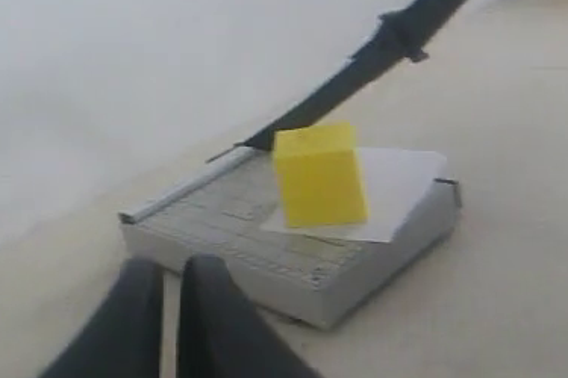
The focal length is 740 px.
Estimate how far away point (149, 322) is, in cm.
9.2
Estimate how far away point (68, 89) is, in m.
0.770
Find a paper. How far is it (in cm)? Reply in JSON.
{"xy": [397, 174], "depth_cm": 62.3}
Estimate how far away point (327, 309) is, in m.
0.495
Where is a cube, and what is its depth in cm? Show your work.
Location: (317, 162)
Edges: (310, 127), (327, 224)
Apparent size = sqrt((327 - 310)**2 + (224 - 127)**2) = 98 px
Real size ~ 7.8 cm
Distance = focal length * real size / apparent size = 740 * 7.8 / 98 = 58.9 cm
